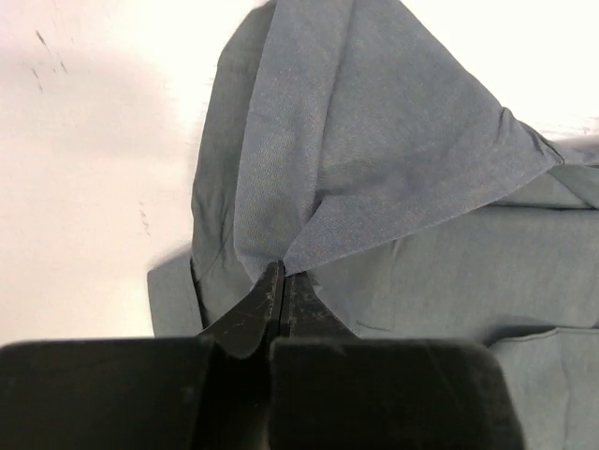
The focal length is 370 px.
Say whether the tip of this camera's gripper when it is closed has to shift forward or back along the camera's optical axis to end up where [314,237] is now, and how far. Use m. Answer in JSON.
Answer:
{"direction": "forward", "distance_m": 0.035}

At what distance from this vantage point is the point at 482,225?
24.1 cm

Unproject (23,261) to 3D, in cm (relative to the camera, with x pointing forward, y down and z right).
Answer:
(28.7, 2.4, -22.0)

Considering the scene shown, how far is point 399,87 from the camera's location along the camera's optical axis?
0.21 meters

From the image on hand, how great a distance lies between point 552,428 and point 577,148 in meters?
0.21

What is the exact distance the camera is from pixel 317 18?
7.66 inches

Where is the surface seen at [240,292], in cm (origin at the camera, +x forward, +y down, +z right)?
(25.7, 4.4, -4.4)

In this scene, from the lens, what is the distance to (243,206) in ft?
0.64

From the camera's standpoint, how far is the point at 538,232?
0.786ft

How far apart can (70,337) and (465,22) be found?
373 millimetres

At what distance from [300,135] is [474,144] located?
102 millimetres

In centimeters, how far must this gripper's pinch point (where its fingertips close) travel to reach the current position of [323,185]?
7.9

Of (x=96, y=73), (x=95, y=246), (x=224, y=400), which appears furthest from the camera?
(x=95, y=246)

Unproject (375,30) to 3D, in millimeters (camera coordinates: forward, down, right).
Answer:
(203, -111, 41)

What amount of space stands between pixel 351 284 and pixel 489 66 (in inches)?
6.32

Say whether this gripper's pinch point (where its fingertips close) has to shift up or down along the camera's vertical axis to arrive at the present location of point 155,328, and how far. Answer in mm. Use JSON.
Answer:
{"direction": "down", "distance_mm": 57}

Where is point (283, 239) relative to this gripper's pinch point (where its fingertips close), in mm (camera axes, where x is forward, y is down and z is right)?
(45, -11, -4)

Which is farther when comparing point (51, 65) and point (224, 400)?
point (51, 65)

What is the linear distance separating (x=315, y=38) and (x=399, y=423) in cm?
20.4

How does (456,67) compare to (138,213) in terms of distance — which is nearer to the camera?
(456,67)

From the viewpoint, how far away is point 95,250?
0.914ft

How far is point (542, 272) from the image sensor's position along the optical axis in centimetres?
24.6

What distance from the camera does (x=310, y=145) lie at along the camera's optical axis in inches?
7.90

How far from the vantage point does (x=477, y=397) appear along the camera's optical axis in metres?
0.03

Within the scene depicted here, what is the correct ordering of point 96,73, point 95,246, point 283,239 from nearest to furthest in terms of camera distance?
1. point 283,239
2. point 96,73
3. point 95,246

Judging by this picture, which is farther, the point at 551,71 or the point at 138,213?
the point at 138,213

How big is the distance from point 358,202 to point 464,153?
6.9cm
